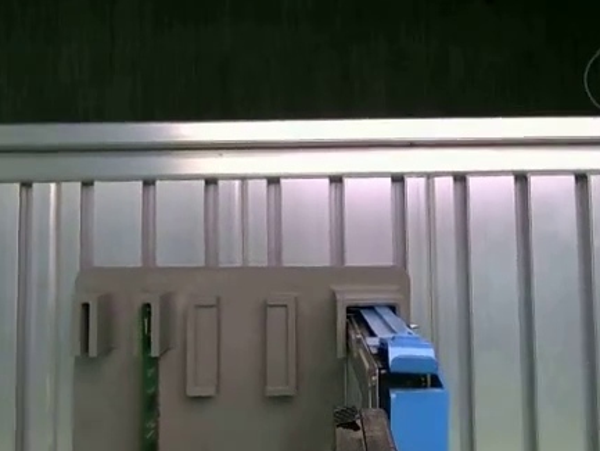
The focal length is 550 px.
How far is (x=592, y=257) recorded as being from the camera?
1.129ft

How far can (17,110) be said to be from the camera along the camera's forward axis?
1162mm

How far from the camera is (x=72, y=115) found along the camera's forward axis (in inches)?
45.61

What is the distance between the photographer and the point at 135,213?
35.2 cm

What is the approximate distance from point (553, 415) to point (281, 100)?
91.1 centimetres

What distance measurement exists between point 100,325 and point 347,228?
0.516 ft

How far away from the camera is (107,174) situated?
352mm

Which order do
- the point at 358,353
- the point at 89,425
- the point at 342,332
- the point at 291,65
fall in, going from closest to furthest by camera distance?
1. the point at 358,353
2. the point at 342,332
3. the point at 89,425
4. the point at 291,65

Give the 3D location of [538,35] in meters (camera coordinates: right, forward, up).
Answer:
(0.513, 1.131, 0.408)

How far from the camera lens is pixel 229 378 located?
34.0 centimetres

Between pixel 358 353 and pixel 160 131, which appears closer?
pixel 358 353

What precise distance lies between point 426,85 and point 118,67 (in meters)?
0.653

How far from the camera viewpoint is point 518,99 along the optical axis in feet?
3.701

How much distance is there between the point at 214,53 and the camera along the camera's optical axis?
3.779ft

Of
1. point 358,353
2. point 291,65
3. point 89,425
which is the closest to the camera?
point 358,353

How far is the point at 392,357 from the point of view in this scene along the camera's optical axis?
7.48 inches

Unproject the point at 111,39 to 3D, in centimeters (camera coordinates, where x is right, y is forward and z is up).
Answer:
(-40.0, 115.7, 39.5)

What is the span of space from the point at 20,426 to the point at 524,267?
0.333m

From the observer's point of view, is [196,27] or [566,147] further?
[196,27]

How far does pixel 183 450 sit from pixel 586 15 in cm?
120.2

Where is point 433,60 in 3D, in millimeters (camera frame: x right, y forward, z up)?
(283, 1136, 351)

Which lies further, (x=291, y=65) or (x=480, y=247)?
(x=291, y=65)

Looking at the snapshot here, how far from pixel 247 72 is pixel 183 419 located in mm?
920
